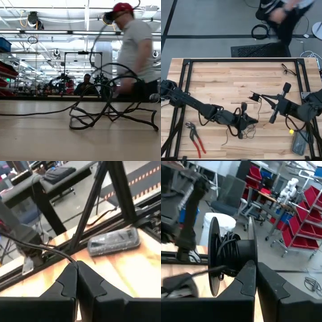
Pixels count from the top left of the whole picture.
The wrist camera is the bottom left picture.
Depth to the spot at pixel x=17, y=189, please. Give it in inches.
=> 32.0 in
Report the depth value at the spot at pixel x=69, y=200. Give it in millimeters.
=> 3118 mm
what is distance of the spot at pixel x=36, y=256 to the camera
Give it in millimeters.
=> 517 mm
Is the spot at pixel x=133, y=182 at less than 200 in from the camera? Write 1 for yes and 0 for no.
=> 1
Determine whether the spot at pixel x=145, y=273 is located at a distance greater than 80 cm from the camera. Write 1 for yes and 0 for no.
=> 0
